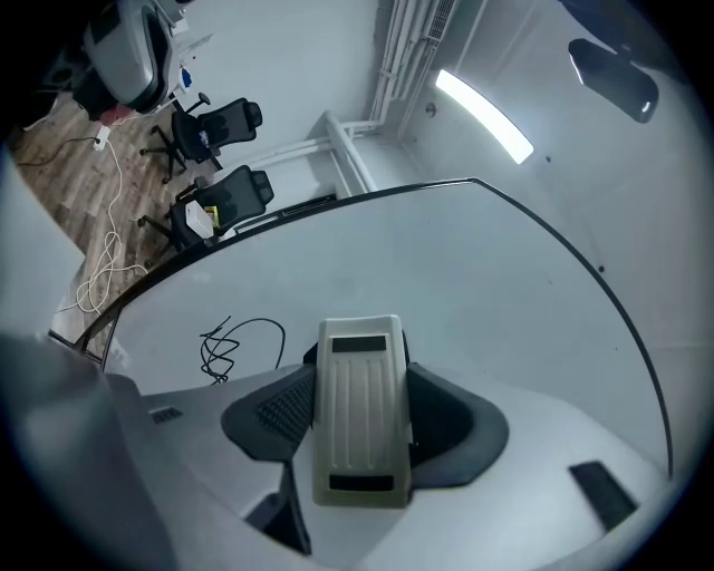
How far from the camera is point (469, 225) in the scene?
0.207 m

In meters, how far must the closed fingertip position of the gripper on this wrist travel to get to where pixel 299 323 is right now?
0.062

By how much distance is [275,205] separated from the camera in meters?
2.030

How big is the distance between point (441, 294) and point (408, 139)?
3.281 metres

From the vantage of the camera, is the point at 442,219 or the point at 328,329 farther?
the point at 442,219

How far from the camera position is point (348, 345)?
9.5 cm

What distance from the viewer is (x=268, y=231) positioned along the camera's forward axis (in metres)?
0.236

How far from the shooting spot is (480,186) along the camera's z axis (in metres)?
0.292

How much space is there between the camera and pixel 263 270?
186 mm

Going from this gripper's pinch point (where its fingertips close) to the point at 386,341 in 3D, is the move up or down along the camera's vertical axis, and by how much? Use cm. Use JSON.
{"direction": "up", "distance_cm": 2.0}

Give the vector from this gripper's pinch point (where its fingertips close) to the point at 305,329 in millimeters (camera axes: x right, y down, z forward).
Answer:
(-41, -15, 31)

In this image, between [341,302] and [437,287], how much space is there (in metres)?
0.091

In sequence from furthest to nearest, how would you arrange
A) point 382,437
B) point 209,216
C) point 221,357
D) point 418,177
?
point 418,177, point 209,216, point 221,357, point 382,437

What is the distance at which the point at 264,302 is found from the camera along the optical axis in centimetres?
15.7

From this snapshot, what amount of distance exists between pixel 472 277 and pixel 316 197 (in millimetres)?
2554

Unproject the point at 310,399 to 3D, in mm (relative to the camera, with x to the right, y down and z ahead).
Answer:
(-28, 64, 81)

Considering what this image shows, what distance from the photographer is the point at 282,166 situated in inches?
79.91

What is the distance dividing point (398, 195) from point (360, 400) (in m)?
0.291

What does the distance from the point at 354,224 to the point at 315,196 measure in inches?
94.57

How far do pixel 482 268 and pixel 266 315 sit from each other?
0.229 meters

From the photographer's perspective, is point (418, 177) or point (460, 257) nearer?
point (460, 257)

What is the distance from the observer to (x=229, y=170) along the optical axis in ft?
6.126

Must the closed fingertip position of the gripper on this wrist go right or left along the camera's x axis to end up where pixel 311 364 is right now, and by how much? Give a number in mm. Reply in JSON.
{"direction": "left", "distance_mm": 23}

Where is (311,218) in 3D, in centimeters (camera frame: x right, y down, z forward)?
(-7.6, -10.3, 24.4)

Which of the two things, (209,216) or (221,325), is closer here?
(221,325)

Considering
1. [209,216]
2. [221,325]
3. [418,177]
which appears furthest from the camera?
[418,177]

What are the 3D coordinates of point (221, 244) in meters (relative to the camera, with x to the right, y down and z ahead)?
(-0.232, -0.067, 0.229)
